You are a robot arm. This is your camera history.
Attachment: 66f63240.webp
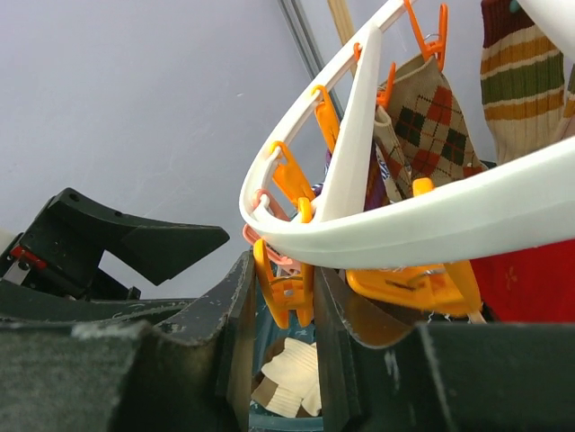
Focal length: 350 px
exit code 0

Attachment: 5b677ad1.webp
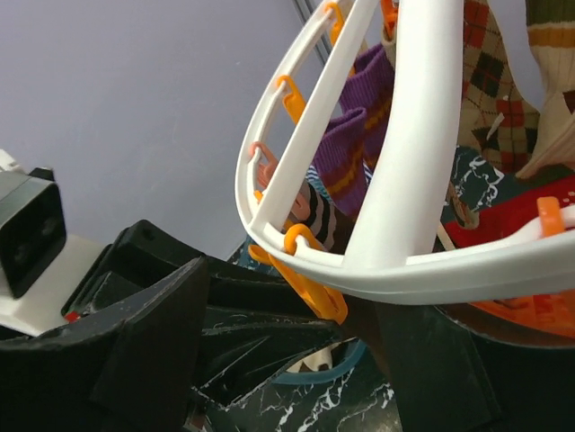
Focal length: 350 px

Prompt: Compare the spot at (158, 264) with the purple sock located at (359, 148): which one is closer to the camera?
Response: spot at (158, 264)

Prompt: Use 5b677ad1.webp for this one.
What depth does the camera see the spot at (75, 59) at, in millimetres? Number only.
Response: 558

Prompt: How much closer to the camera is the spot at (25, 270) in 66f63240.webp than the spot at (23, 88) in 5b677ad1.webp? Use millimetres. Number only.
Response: 328

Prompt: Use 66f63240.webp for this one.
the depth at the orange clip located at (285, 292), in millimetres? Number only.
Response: 147

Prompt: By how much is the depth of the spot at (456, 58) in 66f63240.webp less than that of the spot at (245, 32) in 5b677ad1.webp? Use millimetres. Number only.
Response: 131

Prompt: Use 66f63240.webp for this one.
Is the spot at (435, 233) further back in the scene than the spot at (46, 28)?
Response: no

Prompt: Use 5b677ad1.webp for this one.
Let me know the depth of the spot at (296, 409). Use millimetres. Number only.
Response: 520

